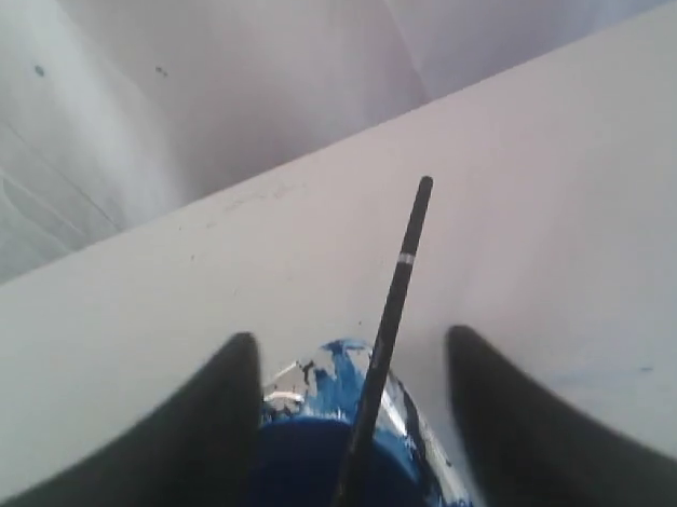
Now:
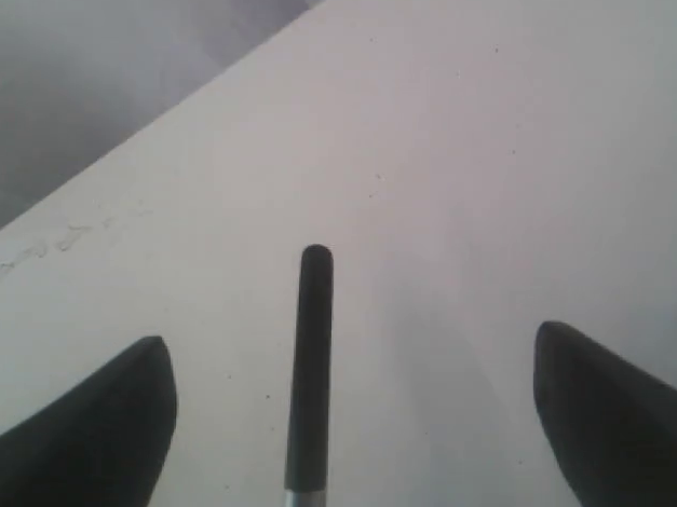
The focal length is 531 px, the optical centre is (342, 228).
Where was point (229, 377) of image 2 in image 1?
[361, 251]
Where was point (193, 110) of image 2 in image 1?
[361, 139]
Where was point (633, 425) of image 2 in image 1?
on the gripper
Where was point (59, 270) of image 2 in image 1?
[273, 205]
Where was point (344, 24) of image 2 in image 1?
[450, 109]
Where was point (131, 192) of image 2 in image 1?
[319, 173]
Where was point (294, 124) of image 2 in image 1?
[414, 150]
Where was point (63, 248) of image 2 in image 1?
[276, 195]
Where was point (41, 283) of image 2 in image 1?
[261, 210]
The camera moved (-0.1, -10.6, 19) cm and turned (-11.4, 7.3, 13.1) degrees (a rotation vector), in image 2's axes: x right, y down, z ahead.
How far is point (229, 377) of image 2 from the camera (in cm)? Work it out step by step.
In image 1: (361, 251)
Lens distortion: small
Without the rotation = (361, 251) rotated by (11.4, -7.3, -13.1) degrees = (286, 148)
Disparity in y = 148 - 377 = -229 px
Pixels from centre = 148 - 228 = -80 px
Depth = (focal length × move down - pixels from centre × move ahead) / disparity = (531 × (-10.6) - (-80) × 19) / (-229) = (-5628.6 - (-1520)) / (-229) = -4108.6 / (-229) = 17.9 cm
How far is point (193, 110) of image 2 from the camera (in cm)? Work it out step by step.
In image 1: (361, 139)
Lens distortion: small
Without the rotation = (361, 139) rotated by (11.4, -7.3, -13.1) degrees = (258, 31)
Disparity in y = 31 - 110 = -79 px
Pixels from centre = 31 - 228 = -197 px
Depth = (focal length × move down - pixels from centre × move ahead) / disparity = (531 × (-10.6) - (-197) × 19) / (-79) = (-5628.6 - (-3743)) / (-79) = -1885.6 / (-79) = 23.9 cm
